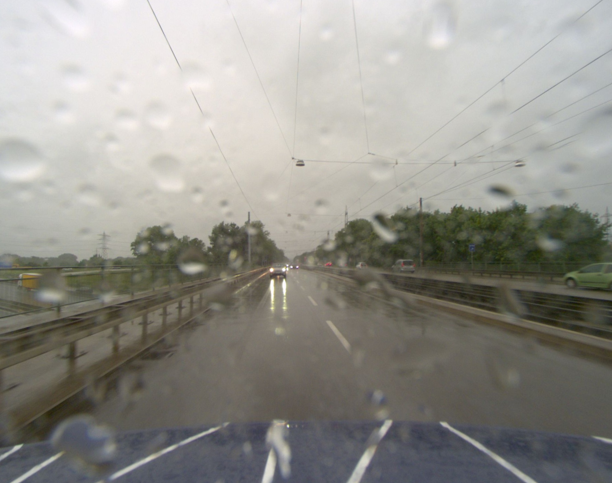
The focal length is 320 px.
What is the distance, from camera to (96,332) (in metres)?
4.85

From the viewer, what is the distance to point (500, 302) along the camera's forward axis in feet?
35.7

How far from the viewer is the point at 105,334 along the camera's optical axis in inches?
195

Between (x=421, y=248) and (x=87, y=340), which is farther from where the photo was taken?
(x=421, y=248)

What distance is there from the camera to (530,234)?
3784cm

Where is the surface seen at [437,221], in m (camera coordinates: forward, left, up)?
(55.68, -21.88, 3.21)

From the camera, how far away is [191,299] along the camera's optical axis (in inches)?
390

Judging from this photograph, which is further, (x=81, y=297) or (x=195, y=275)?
(x=195, y=275)

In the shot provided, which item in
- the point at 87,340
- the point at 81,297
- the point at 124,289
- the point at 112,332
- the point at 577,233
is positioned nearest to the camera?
the point at 87,340

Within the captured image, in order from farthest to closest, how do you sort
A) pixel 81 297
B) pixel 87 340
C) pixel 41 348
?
pixel 81 297
pixel 87 340
pixel 41 348

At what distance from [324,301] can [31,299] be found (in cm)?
938

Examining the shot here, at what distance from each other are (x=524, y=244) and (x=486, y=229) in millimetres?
4066

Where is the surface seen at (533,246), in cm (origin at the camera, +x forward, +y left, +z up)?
(4512, -3031, -86)

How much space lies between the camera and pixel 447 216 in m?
55.0

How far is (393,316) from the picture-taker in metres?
9.09

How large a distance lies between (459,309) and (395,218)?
2603 inches

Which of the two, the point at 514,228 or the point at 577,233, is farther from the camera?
the point at 577,233

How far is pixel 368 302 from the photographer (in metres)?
12.0

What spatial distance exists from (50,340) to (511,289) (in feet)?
58.7

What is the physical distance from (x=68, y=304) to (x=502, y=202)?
51.4 m

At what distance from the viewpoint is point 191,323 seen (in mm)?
8122

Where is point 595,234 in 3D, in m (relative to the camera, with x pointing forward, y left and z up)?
(52.47, -44.21, 0.93)

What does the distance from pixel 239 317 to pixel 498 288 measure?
42.5 feet
